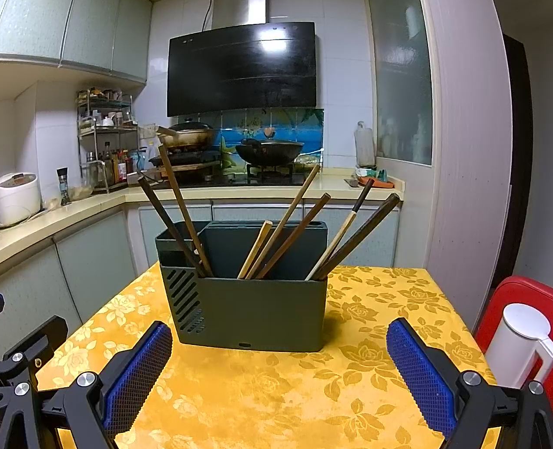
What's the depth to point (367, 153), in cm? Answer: 133 cm
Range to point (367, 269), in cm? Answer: 57 cm
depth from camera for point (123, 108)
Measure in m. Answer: 1.37 m
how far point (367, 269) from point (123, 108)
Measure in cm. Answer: 164 cm
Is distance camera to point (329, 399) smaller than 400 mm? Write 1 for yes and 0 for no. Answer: 1
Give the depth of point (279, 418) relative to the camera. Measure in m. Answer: 0.23 m
